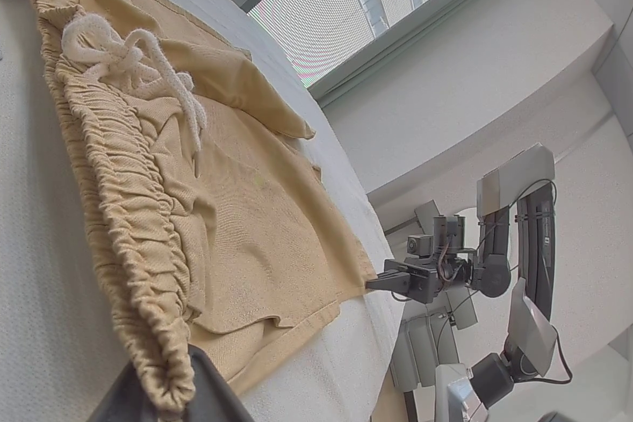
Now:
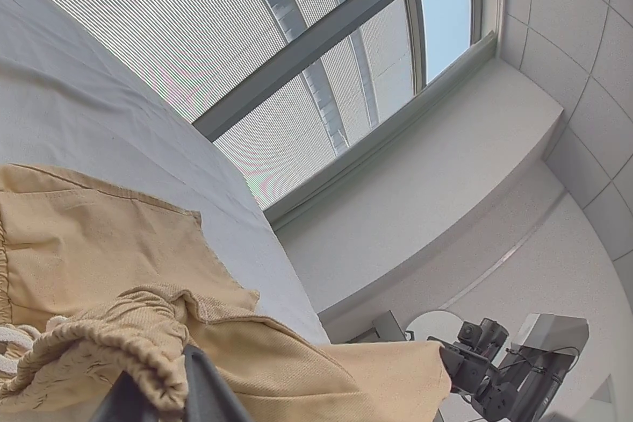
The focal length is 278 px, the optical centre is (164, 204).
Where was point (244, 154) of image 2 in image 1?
[280, 29]
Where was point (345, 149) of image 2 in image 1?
[386, 27]
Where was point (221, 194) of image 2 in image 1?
[261, 54]
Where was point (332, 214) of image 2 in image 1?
[375, 96]
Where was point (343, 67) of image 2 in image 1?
out of view
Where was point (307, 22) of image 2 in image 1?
out of view
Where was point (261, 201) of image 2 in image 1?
[300, 82]
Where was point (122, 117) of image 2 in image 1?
out of view
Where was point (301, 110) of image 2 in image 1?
out of view
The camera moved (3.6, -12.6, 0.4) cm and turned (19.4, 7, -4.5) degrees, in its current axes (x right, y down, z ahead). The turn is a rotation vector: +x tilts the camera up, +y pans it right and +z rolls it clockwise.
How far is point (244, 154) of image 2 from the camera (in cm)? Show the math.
In image 1: (280, 29)
Lens distortion: too large to triangulate
Estimated depth: about 172.9 cm
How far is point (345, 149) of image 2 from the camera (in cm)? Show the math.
In image 1: (386, 27)
Lens distortion: too large to triangulate
Estimated depth: about 190.2 cm
